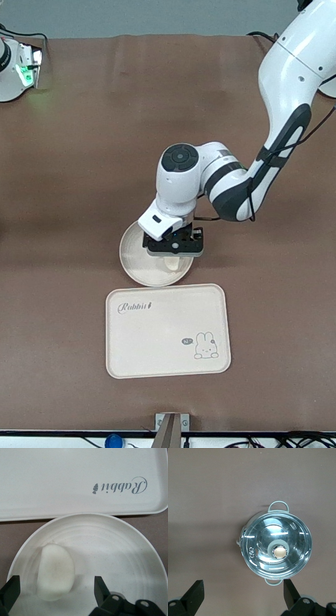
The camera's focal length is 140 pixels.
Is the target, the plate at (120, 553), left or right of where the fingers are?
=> right
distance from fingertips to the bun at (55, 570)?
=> 0.8 inches
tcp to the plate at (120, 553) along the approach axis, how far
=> 0.9 inches
